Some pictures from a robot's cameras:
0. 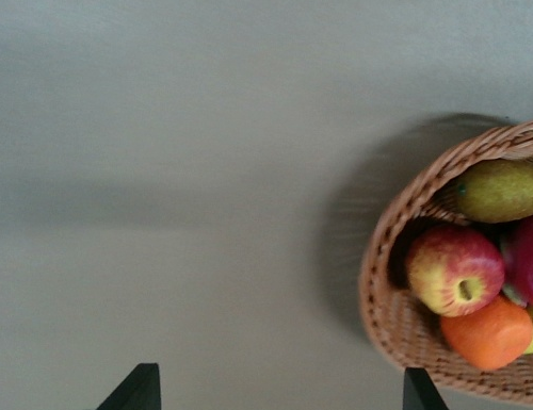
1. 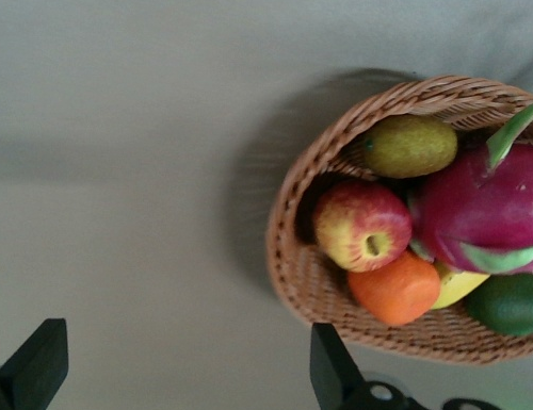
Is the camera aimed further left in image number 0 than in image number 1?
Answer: Yes
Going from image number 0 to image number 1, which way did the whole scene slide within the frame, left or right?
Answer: Left
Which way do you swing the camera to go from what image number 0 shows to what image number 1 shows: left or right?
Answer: Right
